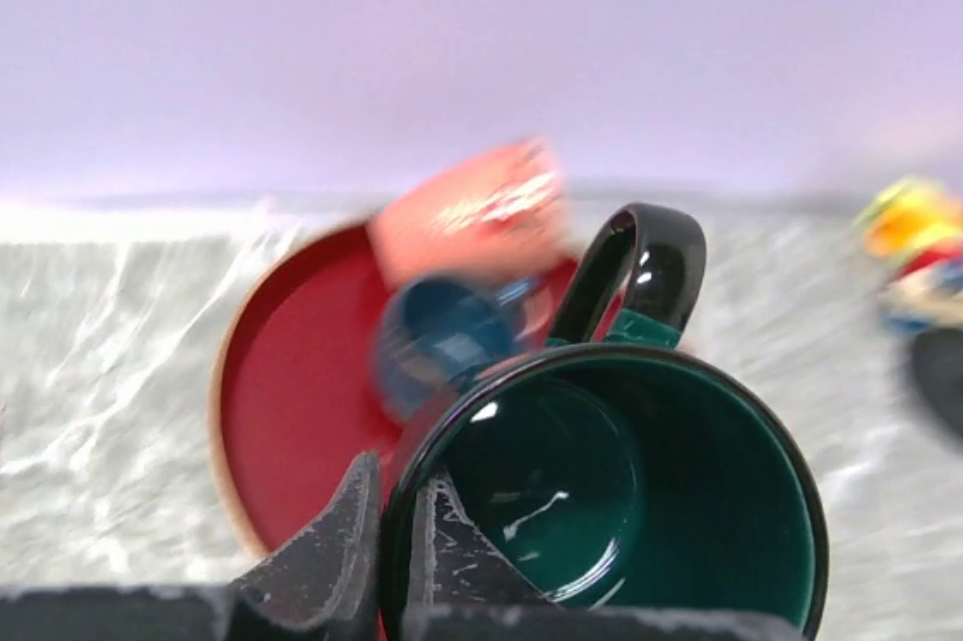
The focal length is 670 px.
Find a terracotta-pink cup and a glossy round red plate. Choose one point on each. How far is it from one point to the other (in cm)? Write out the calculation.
Terracotta-pink cup: at (485, 220), depth ≈ 38.9 cm
Glossy round red plate: at (295, 410), depth ≈ 39.1 cm
Difference in the image plane ≈ 15.6 cm
Depth difference = 39.1 - 38.9 = 0.2 cm
Total distance = sqrt(difference in the image plane^2 + depth difference^2) = sqrt(15.6^2 + 0.2^2) = 15.6 cm
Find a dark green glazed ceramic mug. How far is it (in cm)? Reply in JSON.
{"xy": [634, 479], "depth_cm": 18.1}
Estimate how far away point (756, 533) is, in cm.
14.7
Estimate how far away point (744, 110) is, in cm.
50.6
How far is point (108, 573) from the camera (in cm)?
33.1
